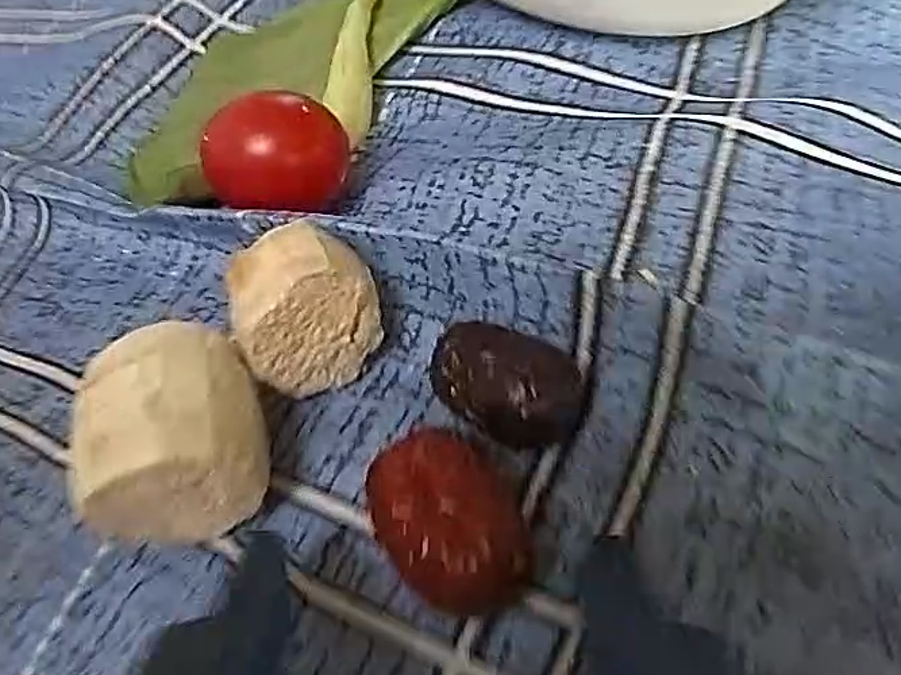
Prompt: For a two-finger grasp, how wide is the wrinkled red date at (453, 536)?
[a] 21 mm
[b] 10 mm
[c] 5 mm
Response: [a]

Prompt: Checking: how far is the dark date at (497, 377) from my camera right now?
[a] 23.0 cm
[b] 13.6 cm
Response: [b]

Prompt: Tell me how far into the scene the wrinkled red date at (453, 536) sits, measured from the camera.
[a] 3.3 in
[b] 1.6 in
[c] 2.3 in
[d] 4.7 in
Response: [d]

